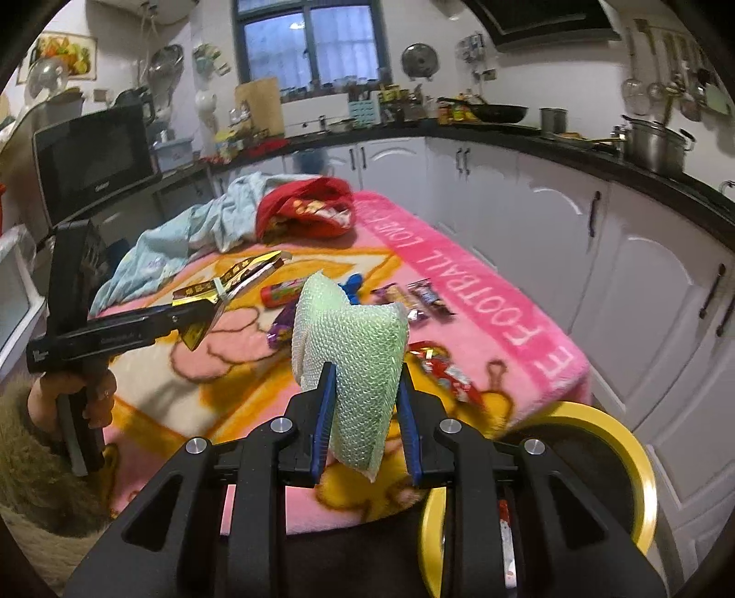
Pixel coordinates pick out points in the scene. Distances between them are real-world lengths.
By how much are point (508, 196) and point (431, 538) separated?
1.062 m

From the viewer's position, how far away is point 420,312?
32.8cm

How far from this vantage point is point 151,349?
336 mm

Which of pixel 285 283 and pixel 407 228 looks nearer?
pixel 285 283

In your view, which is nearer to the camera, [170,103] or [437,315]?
[437,315]

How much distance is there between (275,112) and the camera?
5.262 feet

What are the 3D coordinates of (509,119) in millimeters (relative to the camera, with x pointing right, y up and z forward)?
(702, 884, 1028)

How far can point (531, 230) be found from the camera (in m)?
0.833

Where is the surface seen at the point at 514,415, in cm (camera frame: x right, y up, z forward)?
(13.9, -10.6, 22.0)

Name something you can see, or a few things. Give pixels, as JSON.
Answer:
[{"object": "green mesh sponge", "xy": [354, 368]}, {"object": "yellow bin", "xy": [611, 460]}]

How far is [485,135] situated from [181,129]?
174.3 centimetres

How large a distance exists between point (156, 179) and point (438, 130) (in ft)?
4.457

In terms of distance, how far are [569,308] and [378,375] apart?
88.4 centimetres

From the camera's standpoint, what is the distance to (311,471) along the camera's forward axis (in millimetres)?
63

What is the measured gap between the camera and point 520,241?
91.5 centimetres

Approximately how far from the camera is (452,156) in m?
1.229

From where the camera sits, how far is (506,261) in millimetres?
1046

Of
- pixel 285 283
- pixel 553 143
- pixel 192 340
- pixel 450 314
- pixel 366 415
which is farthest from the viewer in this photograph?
pixel 553 143
